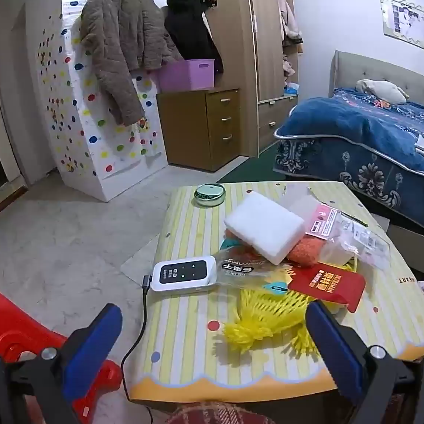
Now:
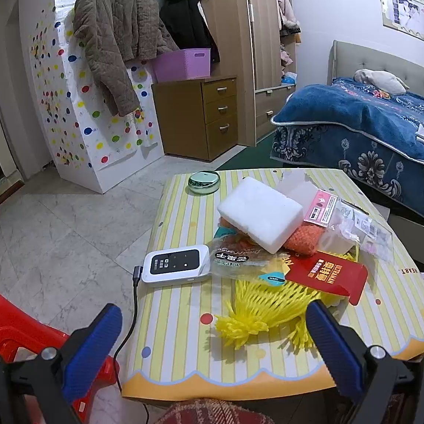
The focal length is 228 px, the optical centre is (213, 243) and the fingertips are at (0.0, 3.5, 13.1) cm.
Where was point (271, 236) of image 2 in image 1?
[275, 248]
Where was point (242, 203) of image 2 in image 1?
[248, 216]
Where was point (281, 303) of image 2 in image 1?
[284, 310]
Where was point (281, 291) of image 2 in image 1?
[284, 299]
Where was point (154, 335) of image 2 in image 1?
[163, 341]
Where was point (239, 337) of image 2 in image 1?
[245, 342]
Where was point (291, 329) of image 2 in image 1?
[294, 335]
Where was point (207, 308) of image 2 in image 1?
[214, 316]
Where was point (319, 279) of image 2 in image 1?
[319, 288]
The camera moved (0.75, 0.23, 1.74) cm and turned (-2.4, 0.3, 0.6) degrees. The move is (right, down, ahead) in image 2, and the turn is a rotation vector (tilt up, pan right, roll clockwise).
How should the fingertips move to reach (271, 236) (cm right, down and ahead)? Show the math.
Match in image 1: (275, 248)
Lens distortion: small
Corrected for the turn = (275, 248) rotated by (2.4, -0.3, -0.6) degrees = (274, 238)
Shift in x = 274 − 271 = 3 px, too small to triangulate
Depth ≈ 26.1 cm
Right of the camera ≈ 6.8 cm
Down from the camera ≈ -0.8 cm
Offset = (right, down, depth) − fingertips = (6.8, -0.8, 26.1) − (0.0, 3.5, 13.1) = (6.8, -4.3, 13.0) cm
Between the fingers? no
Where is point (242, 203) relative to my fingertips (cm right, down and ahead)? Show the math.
Match in image 1: (248, 216)
Lens distortion: small
Corrected for the turn = (248, 216) rotated by (2.4, -0.3, -0.6) degrees = (247, 206)
Shift in x = 247 − 242 = 5 px, too small to triangulate
Depth ≈ 29.8 cm
Right of the camera = (x − centre x) × depth / focal length = (242 − 213) × 29.8 / 228 = 3.8 cm
Down from the camera = (y − centre y) × depth / focal length = (203 − 243) × 29.8 / 228 = -5.2 cm
Offset = (right, down, depth) − fingertips = (3.8, -5.2, 29.8) − (0.0, 3.5, 13.1) = (3.8, -8.7, 16.7) cm
Between the fingers? no
